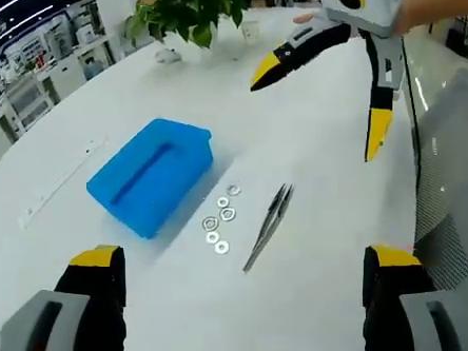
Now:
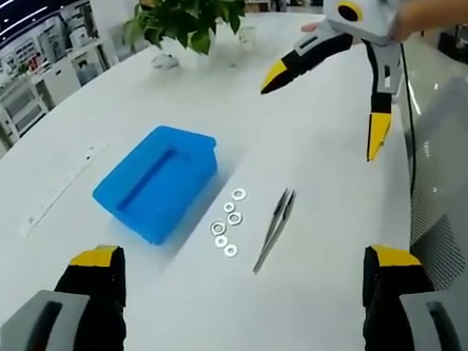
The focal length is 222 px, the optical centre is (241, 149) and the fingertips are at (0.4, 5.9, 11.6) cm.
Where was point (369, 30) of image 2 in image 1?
[371, 19]
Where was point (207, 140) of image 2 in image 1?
[202, 133]
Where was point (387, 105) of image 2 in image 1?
[388, 101]
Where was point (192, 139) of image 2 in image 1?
[187, 131]
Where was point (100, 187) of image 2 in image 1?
[94, 179]
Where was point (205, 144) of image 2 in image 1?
[199, 137]
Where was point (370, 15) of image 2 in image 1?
[373, 3]
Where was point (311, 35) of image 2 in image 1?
[305, 26]
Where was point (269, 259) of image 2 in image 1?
[262, 256]
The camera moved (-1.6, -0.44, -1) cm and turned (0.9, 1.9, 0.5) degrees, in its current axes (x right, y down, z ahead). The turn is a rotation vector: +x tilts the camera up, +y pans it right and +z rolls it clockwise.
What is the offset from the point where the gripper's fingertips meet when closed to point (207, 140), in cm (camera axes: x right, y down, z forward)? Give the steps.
Match in image 1: (202, 133)
Lens distortion: small
With the camera's turn undone = (202, 133) rotated by (-0.9, -1.9, -0.5) degrees = (194, 137)
Shift in x = 194 - 207 = -13 px
Pixels from centre = 194 - 241 = -47 px
Depth = (focal length · move right - pixels from centre · move ahead) / shift = (222 · (-1.6) - (-47) · (-1)) / (-13) = (-355.2 - 47) / (-13) = -402.2 / (-13) = 30.9 cm
Right of the camera = (x - centre x) · depth / focal length = (207 - 241) · 30.9 / 222 = -4.7 cm
Down from the camera = (y - centre y) · depth / focal length = (140 - 149) · 30.9 / 222 = -1.3 cm
Offset = (right, down, depth) - fingertips = (-4.7, -1.3, 30.9) - (0.4, 5.9, 11.6) = (-5.1, -7.2, 19.3) cm
Would closing now pinch that exact spot? no
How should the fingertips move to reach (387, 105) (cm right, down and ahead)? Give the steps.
Match in image 1: (388, 101)
Lens distortion: too large to triangulate
Depth ≈ 18.2 cm
Right of the camera ≈ 14.4 cm
Down from the camera ≈ -4.3 cm
Offset = (right, down, depth) - fingertips = (14.4, -4.3, 18.2) - (0.4, 5.9, 11.6) = (14.0, -10.2, 6.6) cm
Would closing now pinch that exact spot? no
